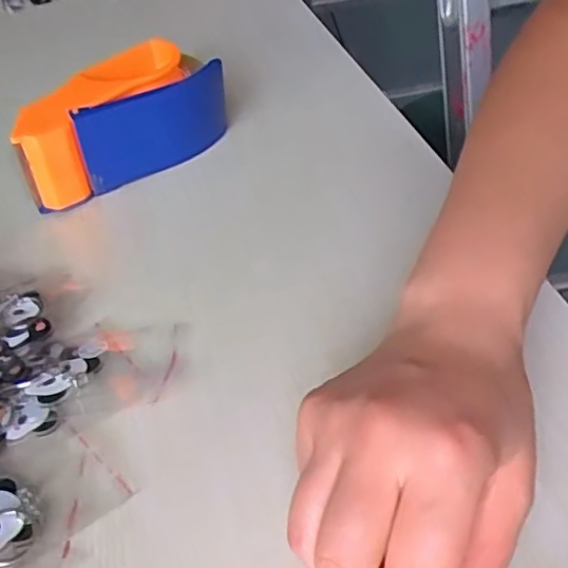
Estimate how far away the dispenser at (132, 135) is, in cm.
48.9
